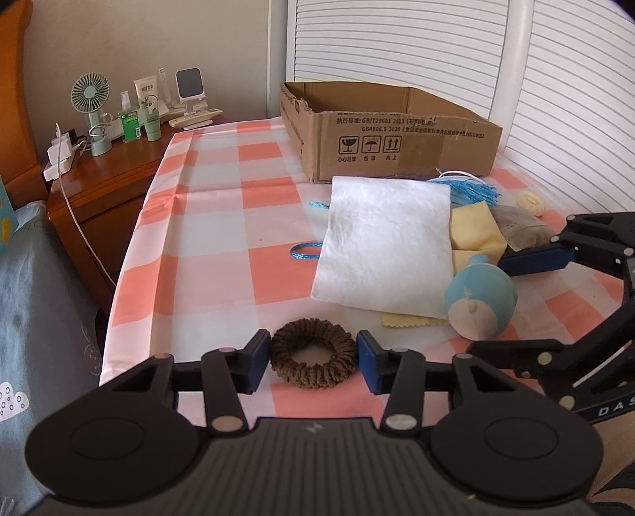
Input: What's the minimum gripper opening that fits around the white folded towel in m?
Output: 0.094
Input: Estimate the true distance between the wooden nightstand seen at column 103, row 187 and the toy seen at column 478, row 304. I need it in m.
Output: 0.586
Input: nearer the camera? the brown hair scrunchie or the open cardboard box
Output: brown hair scrunchie
Input: Depth to the fan, please. I need it in m.
Output: 0.489
